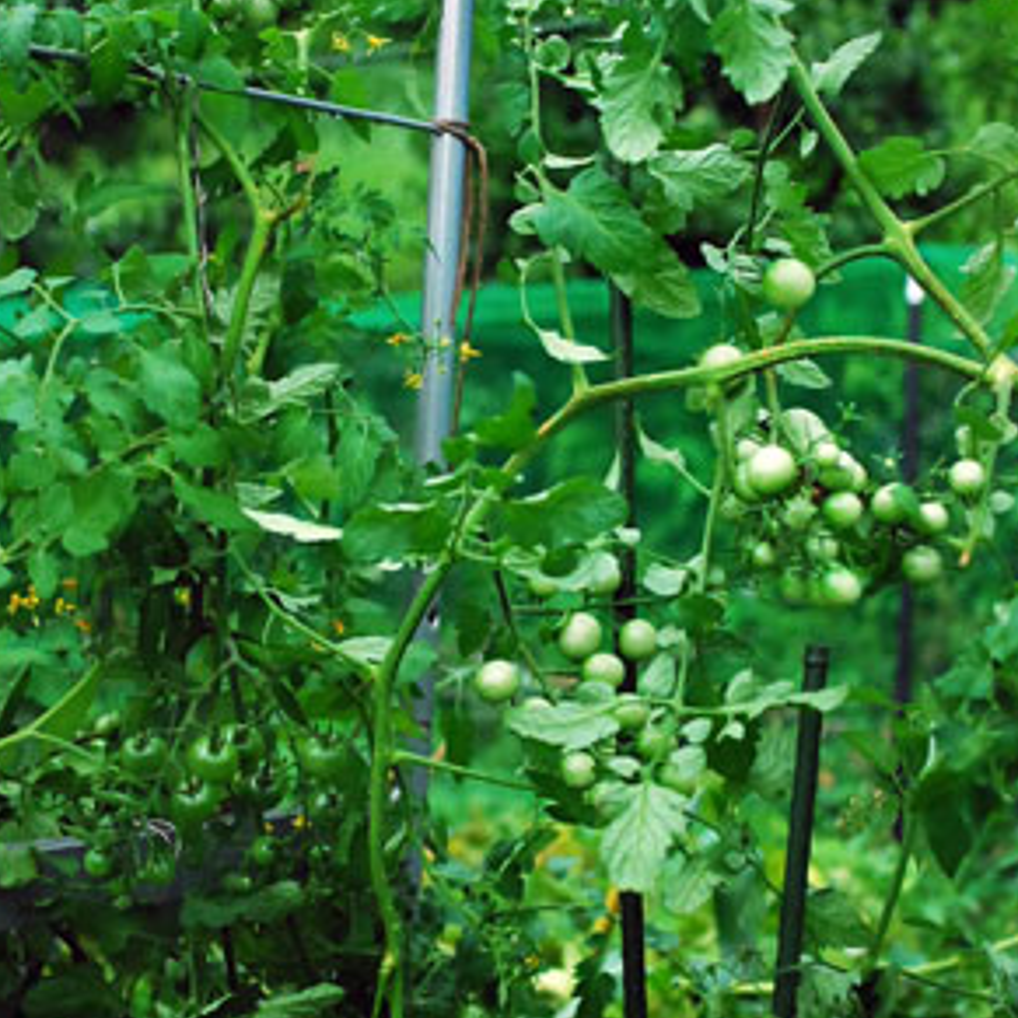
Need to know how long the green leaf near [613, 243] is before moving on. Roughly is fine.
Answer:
0.1 m.
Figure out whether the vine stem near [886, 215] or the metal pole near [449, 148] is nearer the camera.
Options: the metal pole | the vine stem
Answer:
the vine stem
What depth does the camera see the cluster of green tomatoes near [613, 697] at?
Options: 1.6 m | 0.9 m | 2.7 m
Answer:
1.6 m
